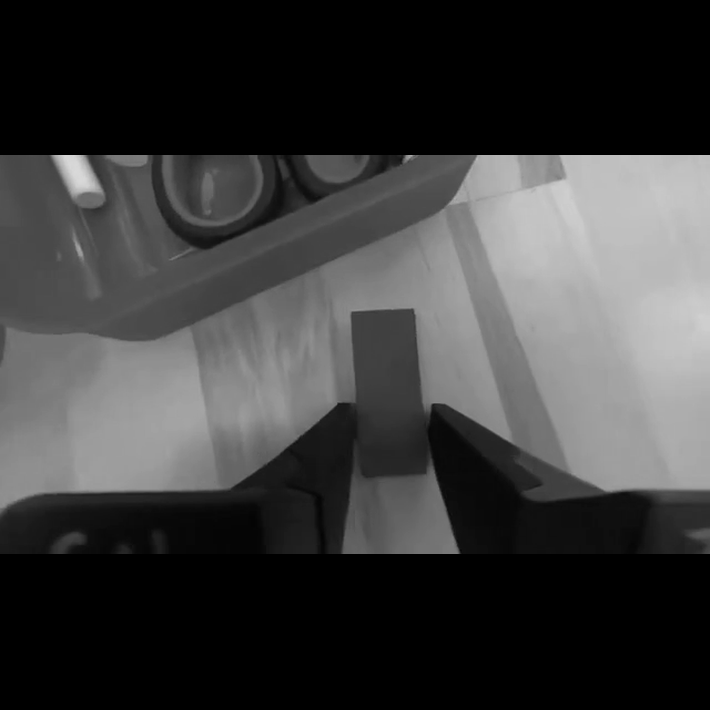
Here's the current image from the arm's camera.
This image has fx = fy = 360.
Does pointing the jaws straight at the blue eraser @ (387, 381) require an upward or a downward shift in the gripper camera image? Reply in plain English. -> In the camera picture, the vertical way to aim at the blue eraser @ (387, 381) is up.
